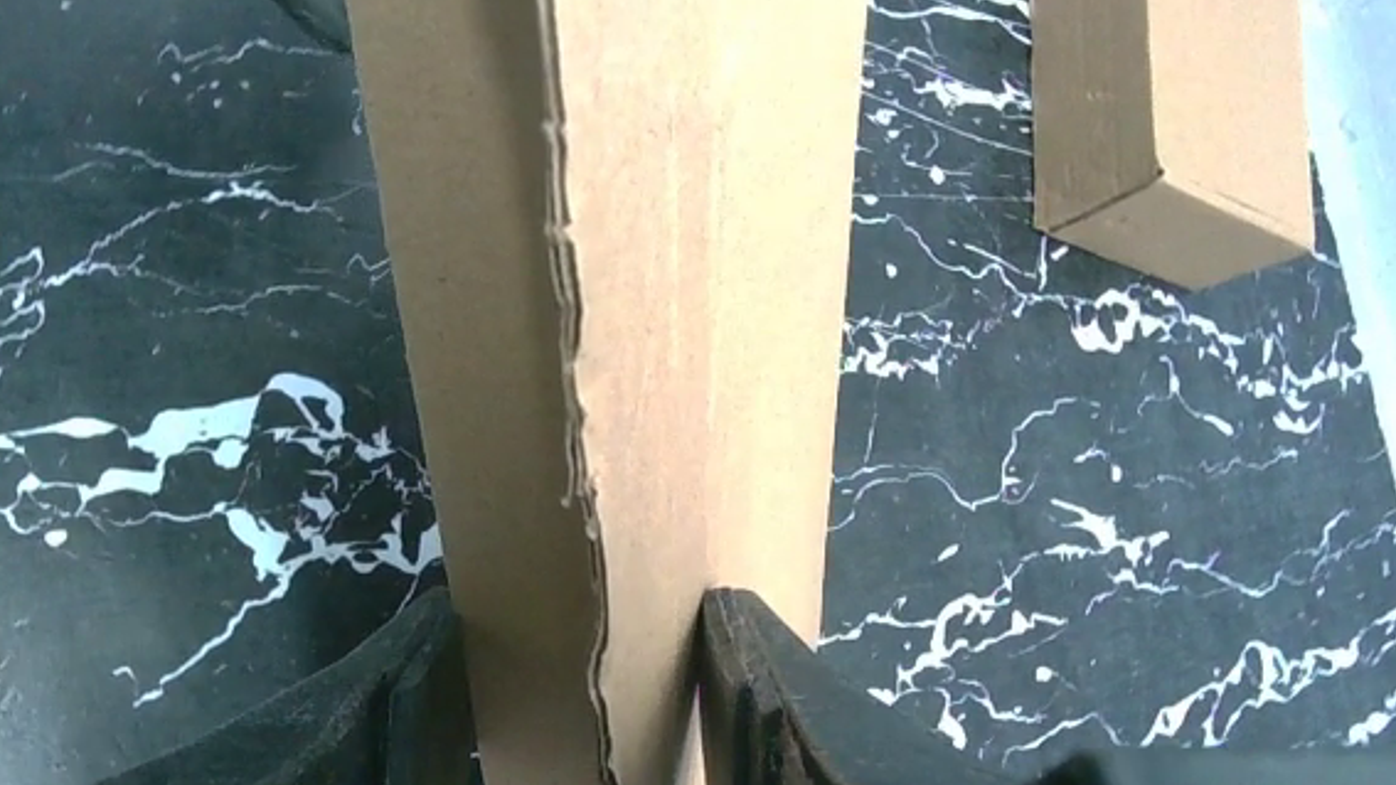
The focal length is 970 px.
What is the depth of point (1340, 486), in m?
0.444
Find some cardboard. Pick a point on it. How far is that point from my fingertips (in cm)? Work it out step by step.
Where the fingertips would meet: at (586, 610), depth ≈ 14.9 cm
Cardboard: at (1170, 161), depth ≈ 34.2 cm
Forward = object depth - fingertip depth = 34.2 - 14.9 = 19.3 cm
Right of the fingertips ≈ 19.8 cm
Down from the fingertips ≈ -13.8 cm
Total distance = √(forward² + right² + down²) = √(19.3² + 19.8² + (-13.8)²) = 30.9 cm
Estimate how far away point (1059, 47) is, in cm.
38.4
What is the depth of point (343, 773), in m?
0.080
